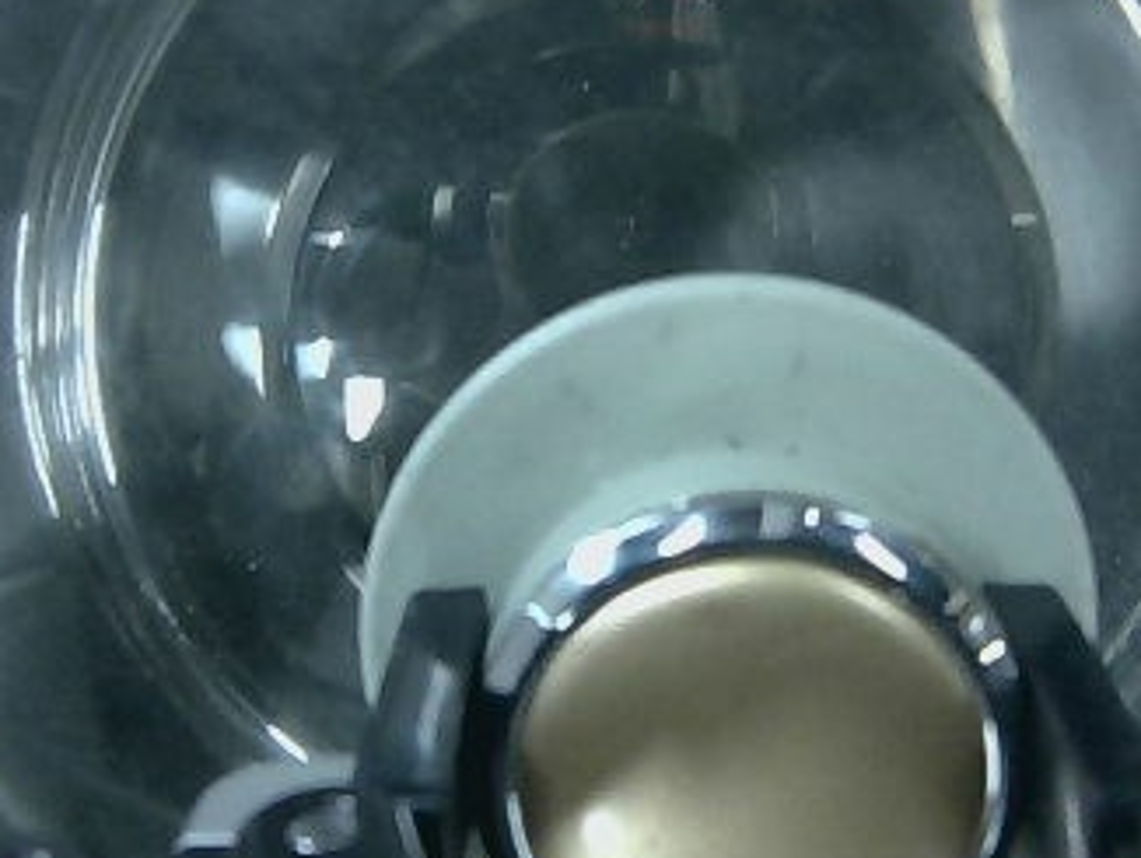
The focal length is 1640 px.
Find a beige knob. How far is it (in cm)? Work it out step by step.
Position in the image: (747, 786)
Endpoints: (516, 777), (985, 777)
Apparent size = 985 − 516 = 469 px
Real size ≈ 3.6 cm
Depth = focal length × real size / apparent size = 1640 × 3.6 / 469 = 12.6 cm
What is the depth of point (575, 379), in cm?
14.9
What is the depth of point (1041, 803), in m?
0.132
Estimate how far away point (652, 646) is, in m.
0.128
